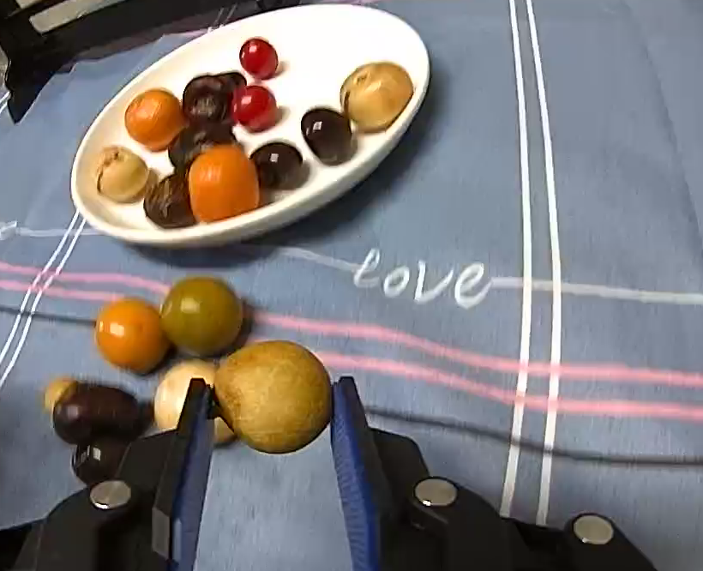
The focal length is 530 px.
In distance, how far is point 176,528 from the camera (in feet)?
0.22

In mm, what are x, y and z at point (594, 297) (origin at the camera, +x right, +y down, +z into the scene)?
(106, 6, 211)

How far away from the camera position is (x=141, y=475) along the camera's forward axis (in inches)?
3.11

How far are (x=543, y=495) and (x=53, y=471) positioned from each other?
23.1 cm

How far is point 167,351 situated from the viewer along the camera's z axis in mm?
256

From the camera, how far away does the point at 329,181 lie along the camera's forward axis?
0.832 ft

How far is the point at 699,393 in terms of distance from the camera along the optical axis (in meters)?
0.17

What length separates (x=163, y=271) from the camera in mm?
295

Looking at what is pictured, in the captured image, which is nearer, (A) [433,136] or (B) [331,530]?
(B) [331,530]

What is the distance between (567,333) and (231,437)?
0.15 metres

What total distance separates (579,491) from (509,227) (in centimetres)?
12.8

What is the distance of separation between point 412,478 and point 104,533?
0.05 metres

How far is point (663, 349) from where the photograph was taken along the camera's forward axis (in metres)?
0.19

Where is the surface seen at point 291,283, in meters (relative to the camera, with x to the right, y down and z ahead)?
(-0.030, -0.001, 0.265)

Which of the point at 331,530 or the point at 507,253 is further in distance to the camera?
the point at 507,253

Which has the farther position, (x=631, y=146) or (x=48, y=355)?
(x=48, y=355)

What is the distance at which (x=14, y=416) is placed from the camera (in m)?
0.26
